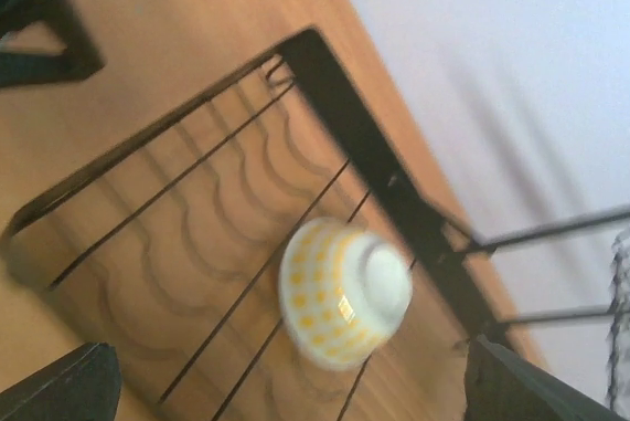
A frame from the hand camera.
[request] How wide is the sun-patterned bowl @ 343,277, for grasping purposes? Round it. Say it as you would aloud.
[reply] ten centimetres
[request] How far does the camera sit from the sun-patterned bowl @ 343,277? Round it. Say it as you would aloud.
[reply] thirty-one centimetres
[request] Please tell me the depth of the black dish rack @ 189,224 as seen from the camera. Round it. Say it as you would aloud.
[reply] thirty-two centimetres
